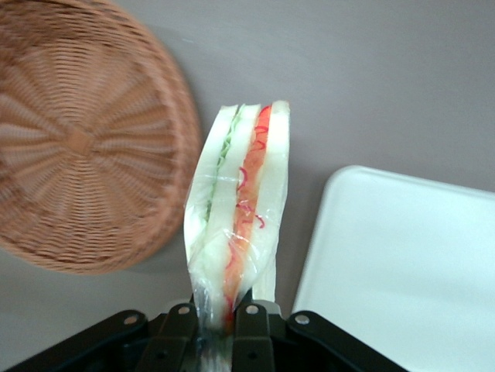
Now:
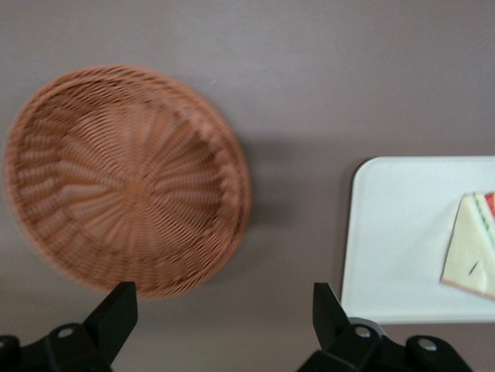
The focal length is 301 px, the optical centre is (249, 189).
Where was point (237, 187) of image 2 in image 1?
[187, 162]
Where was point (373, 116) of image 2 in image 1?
[362, 117]
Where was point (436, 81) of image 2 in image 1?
[441, 91]
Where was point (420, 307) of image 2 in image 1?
hidden
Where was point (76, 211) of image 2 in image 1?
[8, 155]
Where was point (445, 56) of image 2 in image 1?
[457, 64]
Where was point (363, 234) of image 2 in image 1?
[327, 251]
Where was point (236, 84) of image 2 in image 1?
[213, 47]
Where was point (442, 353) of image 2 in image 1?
on the gripper
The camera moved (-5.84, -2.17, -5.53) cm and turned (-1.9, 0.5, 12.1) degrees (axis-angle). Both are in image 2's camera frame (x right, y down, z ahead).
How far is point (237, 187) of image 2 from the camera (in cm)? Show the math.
Same point in image 1: (187, 162)
Lens distortion: small
With the camera's turn undone = (187, 162) rotated by (1.9, -0.5, -12.1) degrees = (179, 166)
Disparity in x = 179 - 237 = -58 px
Pixels from centre = 179 - 249 = -70 px
Depth = (focal length · move right - pixels from centre · move ahead) / disparity = (301 · (-5.84) - (-70) · (-5.53)) / (-58) = (-1757.84 - 387.1) / (-58) = -2144.94 / (-58) = 37.0 cm
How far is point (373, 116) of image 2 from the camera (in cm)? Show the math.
Same point in image 1: (362, 117)
Lens distortion: small
With the camera's turn undone = (362, 117) rotated by (1.9, -0.5, -12.1) degrees = (341, 85)
Disparity in x = 341 - 373 = -32 px
Pixels from centre = 341 - 249 = 92 px
Depth = (focal length · move right - pixels from centre · move ahead) / disparity = (301 · (-5.84) - 92 · (-5.53)) / (-32) = (-1757.84 - (-508.76)) / (-32) = -1249.08 / (-32) = 39.0 cm
